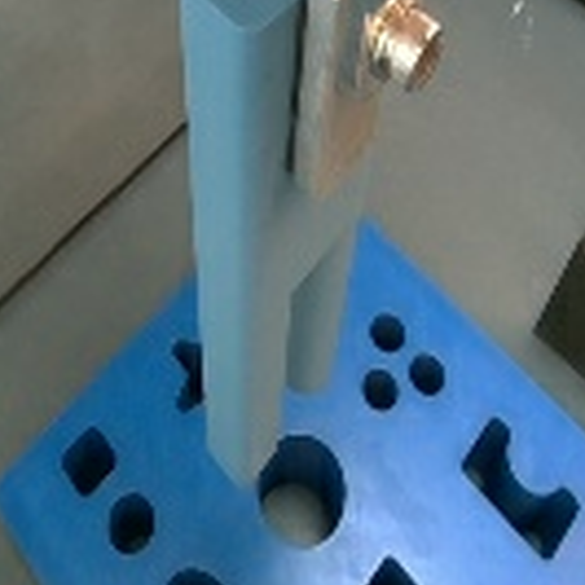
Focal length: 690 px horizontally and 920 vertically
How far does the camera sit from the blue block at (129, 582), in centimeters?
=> 31.8 cm.
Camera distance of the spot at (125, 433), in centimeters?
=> 34.7 cm.
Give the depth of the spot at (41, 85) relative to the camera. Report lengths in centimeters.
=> 42.6 cm.
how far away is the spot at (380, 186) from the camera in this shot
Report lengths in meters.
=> 0.486 m.
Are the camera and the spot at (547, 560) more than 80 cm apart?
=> No.
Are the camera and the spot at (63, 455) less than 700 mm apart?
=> Yes.
